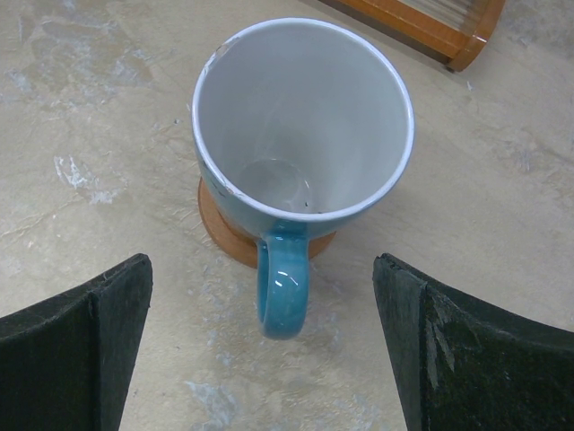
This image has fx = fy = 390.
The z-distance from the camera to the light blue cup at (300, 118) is 196 mm.
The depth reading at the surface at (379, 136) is 163 mm.
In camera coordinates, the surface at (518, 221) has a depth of 272 mm.
